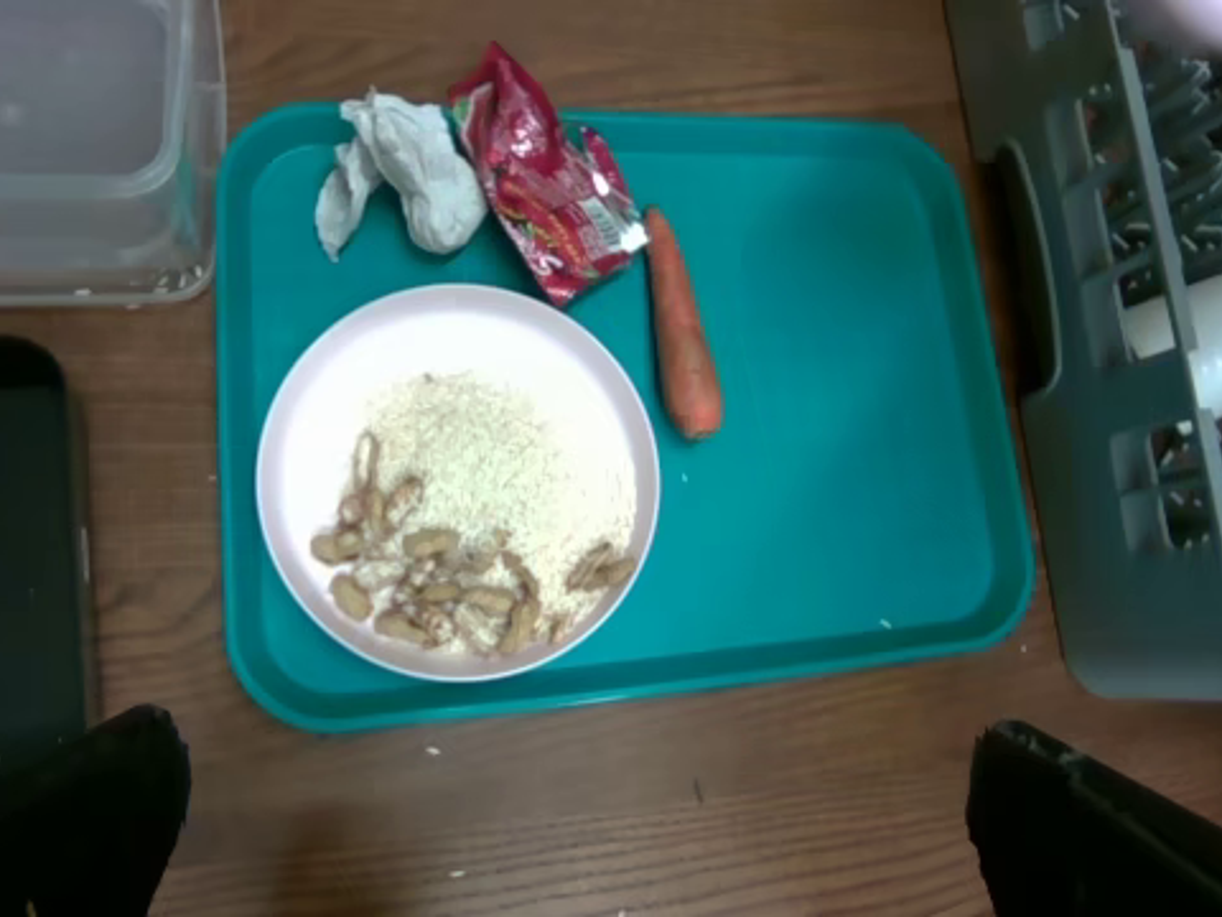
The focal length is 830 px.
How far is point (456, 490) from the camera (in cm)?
38.8
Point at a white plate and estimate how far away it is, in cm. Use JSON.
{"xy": [439, 329], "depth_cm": 40.3}
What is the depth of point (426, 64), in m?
0.45
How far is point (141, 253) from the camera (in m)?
0.36
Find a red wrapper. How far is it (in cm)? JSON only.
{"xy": [553, 182], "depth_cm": 42.6}
